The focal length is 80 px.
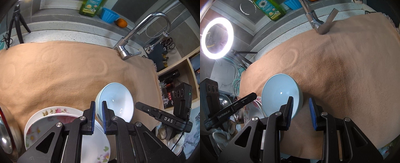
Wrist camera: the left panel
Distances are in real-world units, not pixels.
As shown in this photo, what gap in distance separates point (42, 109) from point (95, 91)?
0.464ft

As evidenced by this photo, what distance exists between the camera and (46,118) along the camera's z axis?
0.098 metres

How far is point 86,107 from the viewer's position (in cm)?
18.6

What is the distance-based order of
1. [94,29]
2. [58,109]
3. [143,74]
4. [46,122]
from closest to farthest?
1. [46,122]
2. [58,109]
3. [94,29]
4. [143,74]

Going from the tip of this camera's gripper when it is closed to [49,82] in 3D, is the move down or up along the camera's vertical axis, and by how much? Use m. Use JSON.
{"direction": "up", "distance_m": 0.036}

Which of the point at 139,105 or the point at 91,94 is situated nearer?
the point at 139,105

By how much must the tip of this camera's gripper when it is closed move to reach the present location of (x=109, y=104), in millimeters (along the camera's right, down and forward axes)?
(24, 14, 46)

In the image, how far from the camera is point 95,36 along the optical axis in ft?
1.181

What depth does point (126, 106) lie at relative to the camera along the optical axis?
0.593ft

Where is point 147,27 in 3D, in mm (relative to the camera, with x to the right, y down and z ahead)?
(407, -471, 417)

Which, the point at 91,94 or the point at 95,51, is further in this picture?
the point at 95,51

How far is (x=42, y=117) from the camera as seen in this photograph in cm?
9.5

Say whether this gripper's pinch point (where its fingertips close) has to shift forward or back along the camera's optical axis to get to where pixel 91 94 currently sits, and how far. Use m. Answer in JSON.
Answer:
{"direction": "forward", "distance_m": 0.073}

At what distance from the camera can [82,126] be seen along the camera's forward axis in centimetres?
7.1

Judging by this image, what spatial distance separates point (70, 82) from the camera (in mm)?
188

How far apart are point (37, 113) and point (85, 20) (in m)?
0.405

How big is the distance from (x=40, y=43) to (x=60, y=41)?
0.246 feet

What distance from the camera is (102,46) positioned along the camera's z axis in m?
0.294

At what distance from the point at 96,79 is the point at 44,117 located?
0.556 feet

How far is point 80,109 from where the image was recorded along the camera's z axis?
177mm

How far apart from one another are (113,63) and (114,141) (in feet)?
0.893

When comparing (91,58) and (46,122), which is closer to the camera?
(46,122)

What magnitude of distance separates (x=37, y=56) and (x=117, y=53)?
31.8cm

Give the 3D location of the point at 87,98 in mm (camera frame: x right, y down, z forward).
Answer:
(-30, 38, 194)

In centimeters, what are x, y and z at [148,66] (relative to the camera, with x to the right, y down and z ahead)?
(33.8, -11.7, 43.1)

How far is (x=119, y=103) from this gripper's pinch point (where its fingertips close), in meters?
0.075

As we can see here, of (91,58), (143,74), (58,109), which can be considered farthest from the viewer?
(143,74)
